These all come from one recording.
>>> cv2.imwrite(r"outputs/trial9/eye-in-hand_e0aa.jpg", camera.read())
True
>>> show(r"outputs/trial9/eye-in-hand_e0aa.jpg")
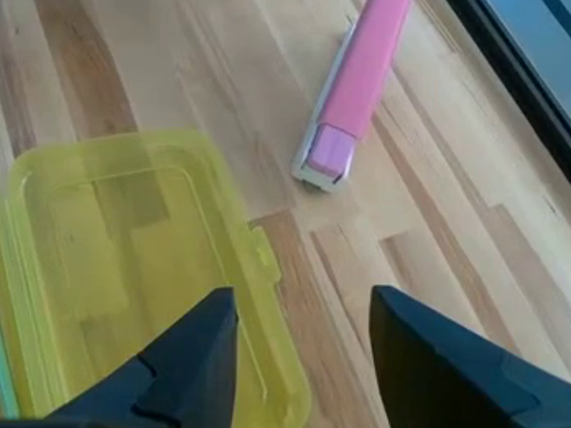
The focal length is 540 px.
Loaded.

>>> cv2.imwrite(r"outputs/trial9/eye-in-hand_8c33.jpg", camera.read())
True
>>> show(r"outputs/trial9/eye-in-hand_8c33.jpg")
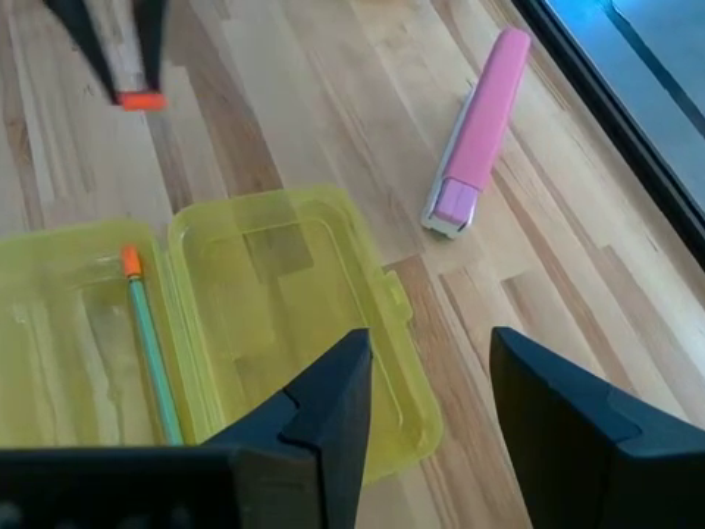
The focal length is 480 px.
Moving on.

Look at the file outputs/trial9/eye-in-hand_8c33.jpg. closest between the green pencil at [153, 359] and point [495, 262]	The green pencil at [153, 359].
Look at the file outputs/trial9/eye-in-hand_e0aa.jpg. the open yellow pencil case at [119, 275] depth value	13.5 in.
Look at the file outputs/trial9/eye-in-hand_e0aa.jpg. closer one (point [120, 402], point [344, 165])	Point [120, 402].
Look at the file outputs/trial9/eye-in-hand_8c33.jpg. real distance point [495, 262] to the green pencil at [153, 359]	10.5 in.
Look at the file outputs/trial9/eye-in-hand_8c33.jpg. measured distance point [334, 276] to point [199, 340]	4.2 in.
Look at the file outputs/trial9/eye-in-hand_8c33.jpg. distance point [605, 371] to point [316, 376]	13.7 in.
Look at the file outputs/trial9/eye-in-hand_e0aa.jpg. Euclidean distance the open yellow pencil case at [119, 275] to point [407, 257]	8.0 in.
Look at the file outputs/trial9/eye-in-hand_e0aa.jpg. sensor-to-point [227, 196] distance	15.1 in.
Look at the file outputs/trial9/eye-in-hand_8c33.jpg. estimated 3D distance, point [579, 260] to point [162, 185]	13.9 in.
